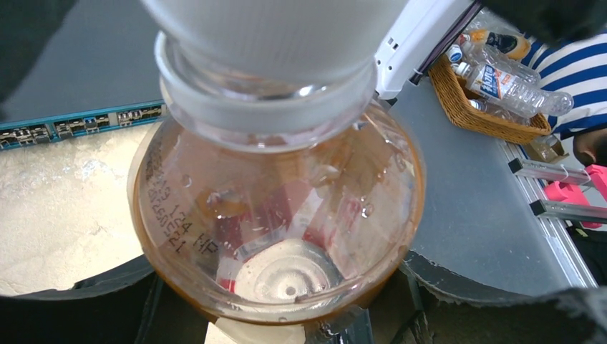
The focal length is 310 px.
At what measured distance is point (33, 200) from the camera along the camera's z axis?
0.347m

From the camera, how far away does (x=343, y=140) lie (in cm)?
7.9

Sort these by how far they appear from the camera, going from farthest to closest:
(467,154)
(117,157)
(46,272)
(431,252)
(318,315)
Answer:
(467,154)
(431,252)
(117,157)
(46,272)
(318,315)

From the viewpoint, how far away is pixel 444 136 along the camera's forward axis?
0.715 metres

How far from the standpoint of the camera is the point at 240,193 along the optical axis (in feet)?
0.237

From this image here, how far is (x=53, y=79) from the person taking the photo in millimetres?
389

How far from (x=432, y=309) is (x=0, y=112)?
47.5 cm

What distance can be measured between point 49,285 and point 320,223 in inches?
14.58

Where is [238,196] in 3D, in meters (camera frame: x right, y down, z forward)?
(-0.016, 0.005, 0.072)

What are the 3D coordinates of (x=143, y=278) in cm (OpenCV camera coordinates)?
(-4.2, 2.7, 7.8)

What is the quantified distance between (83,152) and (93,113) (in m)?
0.053

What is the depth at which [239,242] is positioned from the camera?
7.3cm

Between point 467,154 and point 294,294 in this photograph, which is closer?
point 294,294

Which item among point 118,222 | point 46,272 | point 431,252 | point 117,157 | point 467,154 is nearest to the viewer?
point 46,272

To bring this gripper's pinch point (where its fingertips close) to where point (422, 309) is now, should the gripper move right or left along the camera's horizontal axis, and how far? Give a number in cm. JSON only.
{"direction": "right", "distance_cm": 3.3}

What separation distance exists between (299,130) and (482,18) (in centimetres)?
103.4

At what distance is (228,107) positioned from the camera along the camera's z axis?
61 mm

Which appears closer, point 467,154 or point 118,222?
point 118,222

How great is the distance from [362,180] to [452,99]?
0.775m

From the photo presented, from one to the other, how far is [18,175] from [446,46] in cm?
82.1

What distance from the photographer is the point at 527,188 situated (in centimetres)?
73.0

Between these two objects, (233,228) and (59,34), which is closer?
(233,228)

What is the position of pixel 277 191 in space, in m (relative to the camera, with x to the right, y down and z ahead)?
(-0.007, 0.004, 0.073)

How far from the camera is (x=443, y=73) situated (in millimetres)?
782

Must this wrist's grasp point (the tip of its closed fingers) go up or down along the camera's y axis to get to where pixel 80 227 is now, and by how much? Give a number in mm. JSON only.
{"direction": "down", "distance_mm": 37}

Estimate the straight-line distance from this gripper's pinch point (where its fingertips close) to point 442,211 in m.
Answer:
0.503

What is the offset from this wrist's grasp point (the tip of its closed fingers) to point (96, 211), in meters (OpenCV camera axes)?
(-0.244, 0.020, 0.217)
